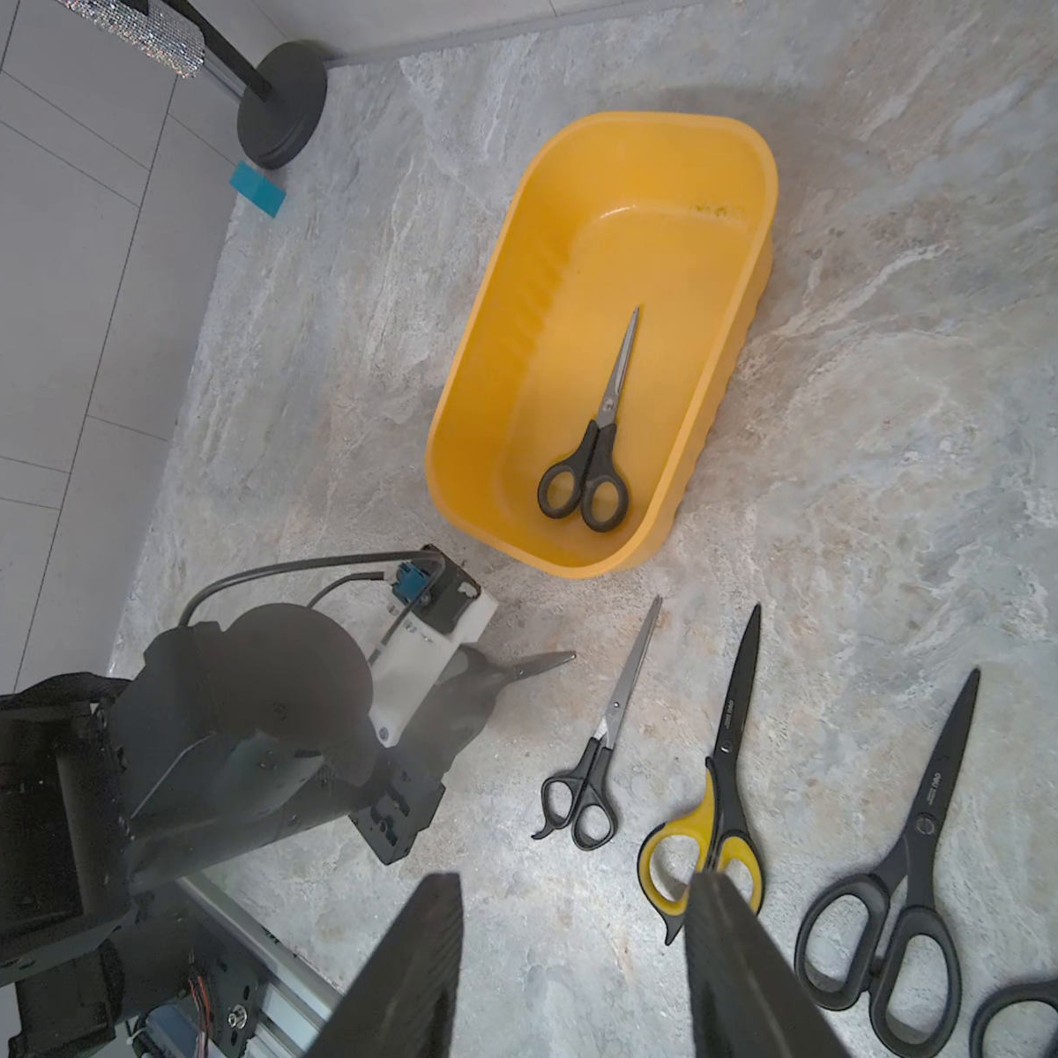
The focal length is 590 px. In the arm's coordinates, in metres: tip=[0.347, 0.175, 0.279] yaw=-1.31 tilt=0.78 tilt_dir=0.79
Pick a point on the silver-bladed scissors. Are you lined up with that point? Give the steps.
Silver-bladed scissors: pixel (583, 780)
Where the gripper would land, going straight down: (788, 745)
Error right in the picture ~ -0.126 m
Error up in the picture ~ -0.025 m
Picture right, in the arm's axes = (cos(yaw), sin(yaw)) = (cos(-1.31), sin(-1.31)) = (0.258, -0.966)
Picture up, in the arm's axes = (-sin(yaw), cos(yaw)) = (0.966, 0.258)
Move = error right * picture right + error up * picture up = -0.126 * (0.258, -0.966) + (-0.025) * (0.966, 0.258) = (-0.057, 0.115) m
Target = tip + move = (0.347, 0.175) + (-0.057, 0.115) = (0.290, 0.290) m
Distance to move = sqrt((-0.057)**2 + 0.115**2) = 0.128 m
Lined up (within 0.02 m)? 0.128 >= 0.02, so no
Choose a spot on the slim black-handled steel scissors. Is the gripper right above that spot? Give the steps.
Slim black-handled steel scissors: pixel (906, 868)
Where the gripper would land, going straight down: (788, 745)
Error right in the picture ~ 0.053 m
Error up in the picture ~ -0.053 m
Picture right, in the arm's axes = (cos(yaw), sin(yaw)) = (cos(-1.31), sin(-1.31)) = (0.258, -0.966)
Picture up, in the arm's axes = (-sin(yaw), cos(yaw)) = (0.966, 0.258)
Move = error right * picture right + error up * picture up = 0.053 * (0.258, -0.966) + (-0.053) * (0.966, 0.258) = (-0.038, -0.065) m
Target = tip + move = (0.347, 0.175) + (-0.038, -0.065) = (0.309, 0.110) m
Distance to move = sqrt((-0.038)**2 + (-0.065)**2) = 0.075 m
Lined up (within 0.02 m)? 0.075 >= 0.02, so no
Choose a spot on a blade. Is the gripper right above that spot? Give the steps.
Blade: pixel (641, 641)
Where the gripper would land, going straight down: (788, 745)
Error right in the picture ~ -0.086 m
Error up in the picture ~ 0.055 m
Picture right, in the arm's axes = (cos(yaw), sin(yaw)) = (cos(-1.31), sin(-1.31)) = (0.258, -0.966)
Picture up, in the arm's axes = (-sin(yaw), cos(yaw)) = (0.966, 0.258)
Move = error right * picture right + error up * picture up = -0.086 * (0.258, -0.966) + 0.055 * (0.966, 0.258) = (0.031, 0.097) m
Target = tip + move = (0.347, 0.175) + (0.031, 0.097) = (0.378, 0.272) m
Distance to move = sqrt(0.031**2 + 0.097**2) = 0.102 m
Lined up (within 0.02 m)? 0.102 >= 0.02, so no
